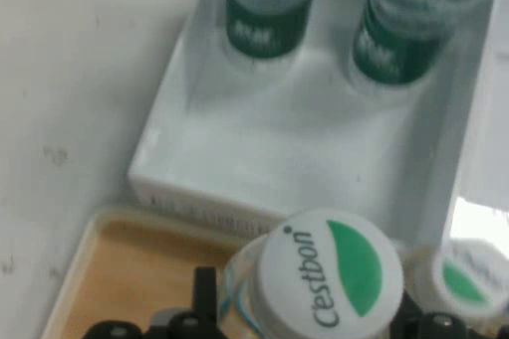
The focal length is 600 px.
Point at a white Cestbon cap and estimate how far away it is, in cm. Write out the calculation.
Pixel: (326, 291)
Endpoints: (261, 255), (395, 311)
Span in pixels = √((395 - 261)² + (311 - 255)²) = 145 px
Physical span ≈ 3.1 cm
Distance = focal length × physical span / span in pixels = 600 × 3.1 / 145 = 12.8 cm
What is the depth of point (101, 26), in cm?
51.5
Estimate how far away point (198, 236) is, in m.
0.436
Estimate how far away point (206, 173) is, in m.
0.459
